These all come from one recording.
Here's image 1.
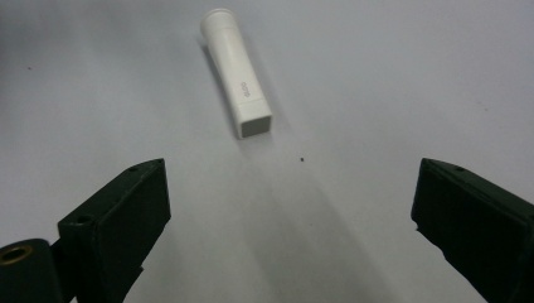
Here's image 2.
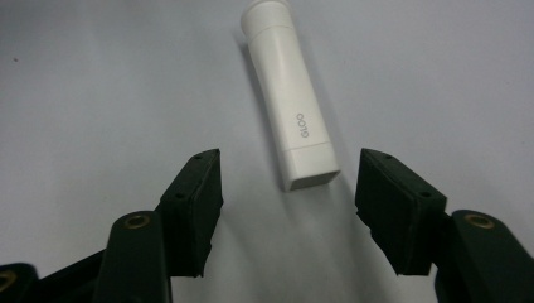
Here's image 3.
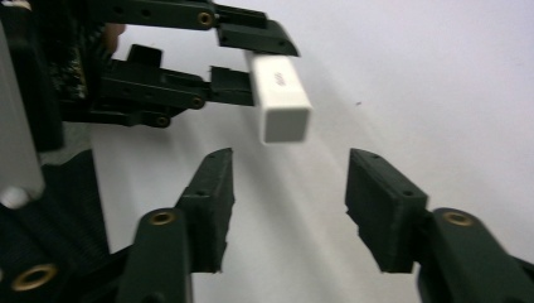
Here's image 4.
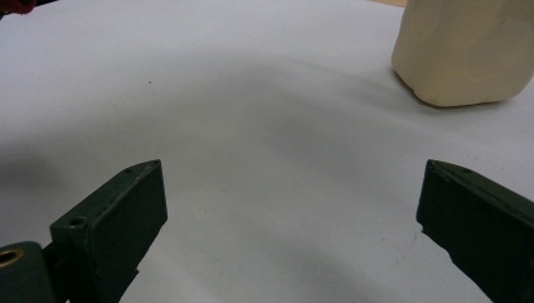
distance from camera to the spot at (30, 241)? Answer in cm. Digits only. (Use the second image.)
11
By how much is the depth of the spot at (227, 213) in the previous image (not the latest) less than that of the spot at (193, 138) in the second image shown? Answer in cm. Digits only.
4
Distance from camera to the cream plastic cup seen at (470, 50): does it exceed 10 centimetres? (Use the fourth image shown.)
Yes
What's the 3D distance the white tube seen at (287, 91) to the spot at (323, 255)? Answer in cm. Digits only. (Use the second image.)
7
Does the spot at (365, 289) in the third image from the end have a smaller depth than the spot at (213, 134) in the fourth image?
Yes
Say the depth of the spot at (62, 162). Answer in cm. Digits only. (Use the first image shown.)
15
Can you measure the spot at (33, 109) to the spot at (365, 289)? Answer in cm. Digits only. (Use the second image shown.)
17
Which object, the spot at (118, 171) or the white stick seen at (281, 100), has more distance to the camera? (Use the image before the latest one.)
spot at (118, 171)
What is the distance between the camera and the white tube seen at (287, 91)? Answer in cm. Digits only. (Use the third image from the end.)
11
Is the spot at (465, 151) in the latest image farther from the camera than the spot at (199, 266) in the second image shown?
Yes
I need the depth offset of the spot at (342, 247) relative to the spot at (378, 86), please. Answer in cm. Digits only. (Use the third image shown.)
-5
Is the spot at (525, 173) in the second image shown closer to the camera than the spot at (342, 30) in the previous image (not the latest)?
Yes
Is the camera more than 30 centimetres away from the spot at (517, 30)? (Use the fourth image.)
No
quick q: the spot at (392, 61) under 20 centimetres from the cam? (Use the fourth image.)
No
